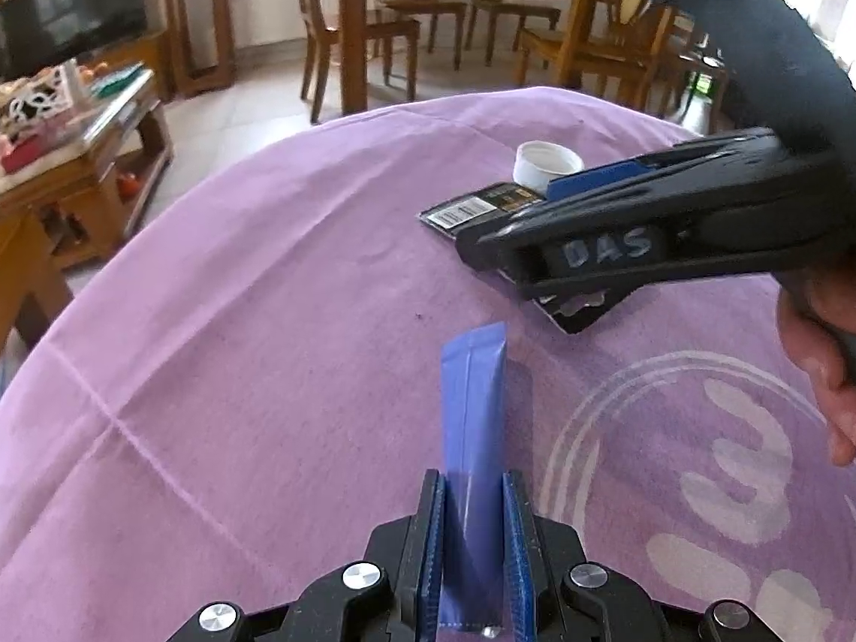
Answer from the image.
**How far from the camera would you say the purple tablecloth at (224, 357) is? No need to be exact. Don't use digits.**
one hundred sixty-two millimetres

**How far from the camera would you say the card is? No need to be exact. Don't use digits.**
two hundred sixteen millimetres

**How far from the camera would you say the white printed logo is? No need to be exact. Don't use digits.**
one hundred fifty millimetres

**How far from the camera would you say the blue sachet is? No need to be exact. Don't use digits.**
one hundred forty-one millimetres

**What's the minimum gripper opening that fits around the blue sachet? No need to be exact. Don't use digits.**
sixteen millimetres

